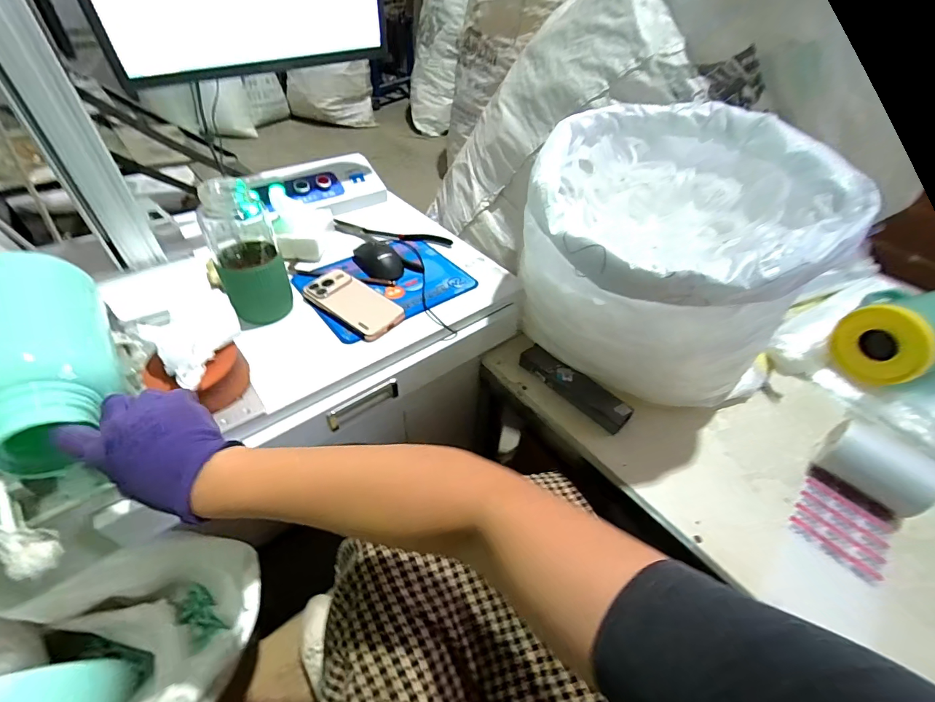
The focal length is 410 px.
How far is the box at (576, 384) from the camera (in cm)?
68.6
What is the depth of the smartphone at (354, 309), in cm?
63.6
